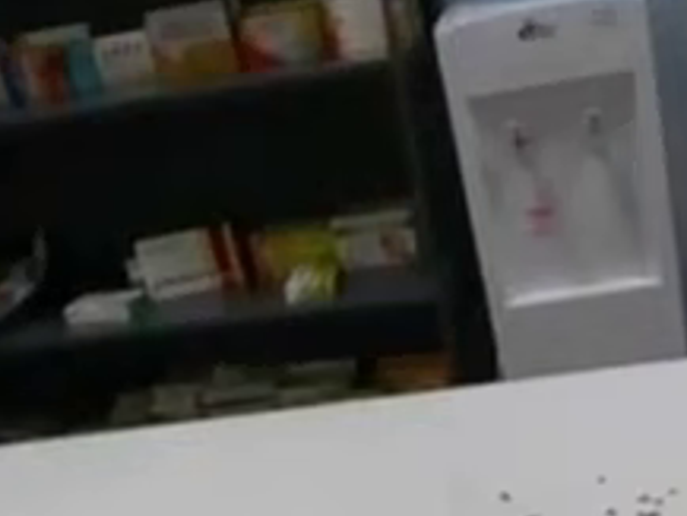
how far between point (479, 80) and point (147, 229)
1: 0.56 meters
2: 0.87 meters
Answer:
2
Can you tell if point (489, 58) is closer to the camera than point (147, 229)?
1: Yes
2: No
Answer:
1
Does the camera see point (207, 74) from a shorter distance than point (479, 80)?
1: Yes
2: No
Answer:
2
